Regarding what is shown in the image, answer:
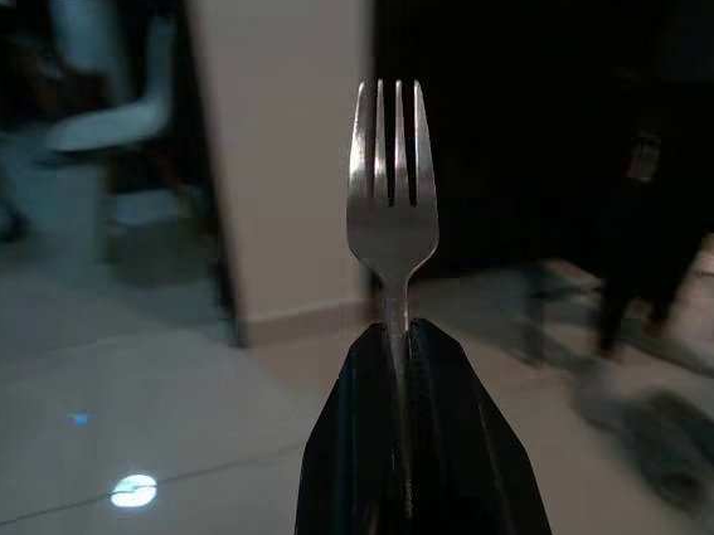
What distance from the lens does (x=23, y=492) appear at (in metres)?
0.900

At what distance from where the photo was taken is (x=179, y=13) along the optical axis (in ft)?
2.818

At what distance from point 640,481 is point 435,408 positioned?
102.0 centimetres

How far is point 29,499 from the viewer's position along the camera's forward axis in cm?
89.1

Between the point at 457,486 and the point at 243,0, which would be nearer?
the point at 457,486

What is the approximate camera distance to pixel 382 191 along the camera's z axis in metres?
0.120

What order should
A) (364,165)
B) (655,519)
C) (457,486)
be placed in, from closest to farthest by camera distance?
(457,486) → (364,165) → (655,519)

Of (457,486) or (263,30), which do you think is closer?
(457,486)

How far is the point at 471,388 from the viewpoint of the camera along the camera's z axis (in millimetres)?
80

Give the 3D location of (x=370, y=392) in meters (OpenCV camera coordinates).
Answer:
(0.002, 0.019, 0.079)

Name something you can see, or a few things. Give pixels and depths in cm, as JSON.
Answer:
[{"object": "silver fork", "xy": [392, 203], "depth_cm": 11.9}]

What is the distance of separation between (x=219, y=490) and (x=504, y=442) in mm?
949

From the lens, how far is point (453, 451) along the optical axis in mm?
68

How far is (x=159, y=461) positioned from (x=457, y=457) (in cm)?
102.2

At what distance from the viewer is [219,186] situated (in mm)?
1002

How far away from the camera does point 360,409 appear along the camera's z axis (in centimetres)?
7.5

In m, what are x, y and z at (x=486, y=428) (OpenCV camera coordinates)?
(0.019, 0.023, 0.073)

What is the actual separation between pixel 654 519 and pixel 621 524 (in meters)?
0.057
